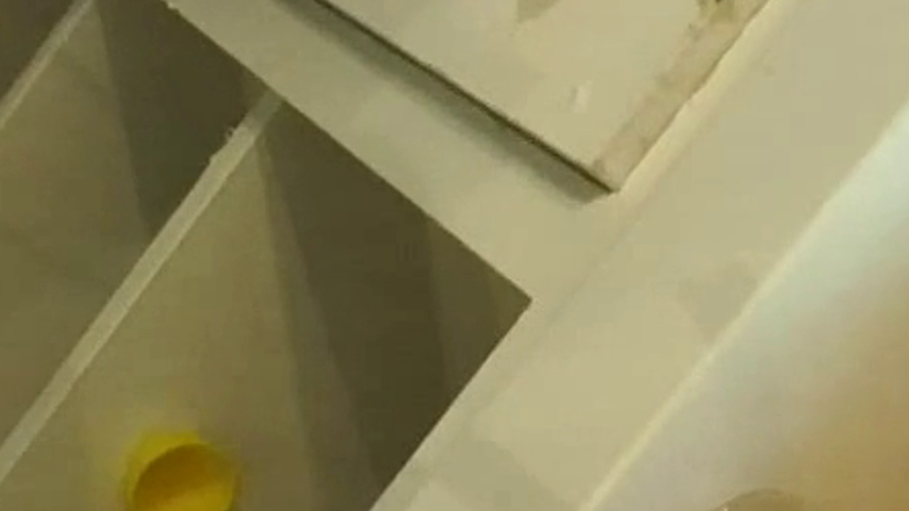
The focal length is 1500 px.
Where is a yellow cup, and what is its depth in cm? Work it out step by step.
Position in the image: (183, 479)
Endpoints: (122, 486), (236, 486)
Apparent size = 236 - 122 = 114 px
Actual size ≈ 6.0 cm
Depth = focal length · actual size / apparent size = 1500 · 6.0 / 114 = 78.9 cm
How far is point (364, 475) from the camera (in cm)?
86.3
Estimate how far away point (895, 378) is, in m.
0.454
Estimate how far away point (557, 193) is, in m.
0.516
